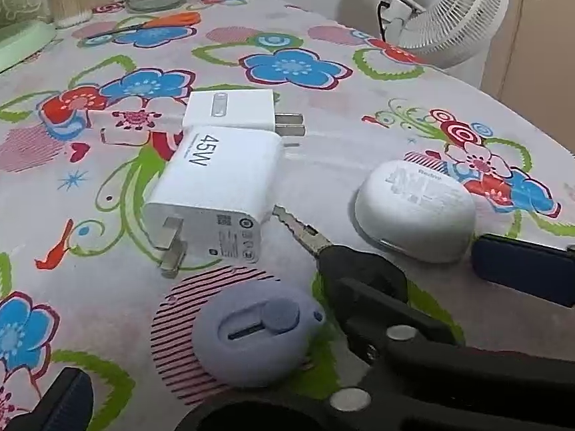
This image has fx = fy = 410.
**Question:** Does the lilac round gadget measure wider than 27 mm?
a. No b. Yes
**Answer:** b.

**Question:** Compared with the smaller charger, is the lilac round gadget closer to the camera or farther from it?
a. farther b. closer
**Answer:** b.

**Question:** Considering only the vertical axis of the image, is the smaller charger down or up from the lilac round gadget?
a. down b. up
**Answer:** b.

